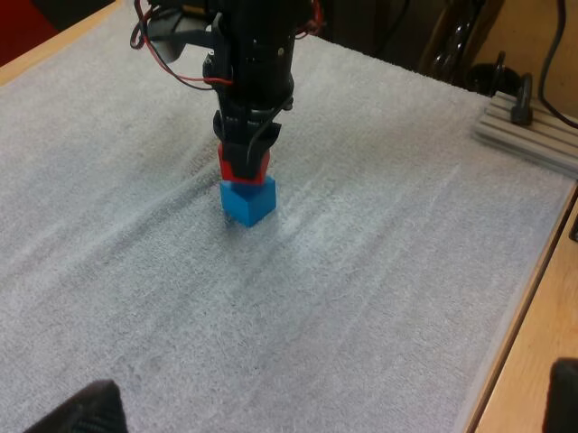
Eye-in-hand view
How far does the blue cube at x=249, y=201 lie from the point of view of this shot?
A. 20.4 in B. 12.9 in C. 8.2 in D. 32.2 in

A.

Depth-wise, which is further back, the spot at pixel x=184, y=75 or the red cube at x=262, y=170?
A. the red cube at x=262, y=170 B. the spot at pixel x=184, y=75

B.

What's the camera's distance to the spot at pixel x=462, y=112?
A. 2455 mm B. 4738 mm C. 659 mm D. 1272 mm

C.

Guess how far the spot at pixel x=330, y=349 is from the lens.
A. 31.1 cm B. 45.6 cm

B.

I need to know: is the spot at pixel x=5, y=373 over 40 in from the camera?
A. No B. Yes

A.

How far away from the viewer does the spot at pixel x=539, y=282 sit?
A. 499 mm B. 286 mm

A.

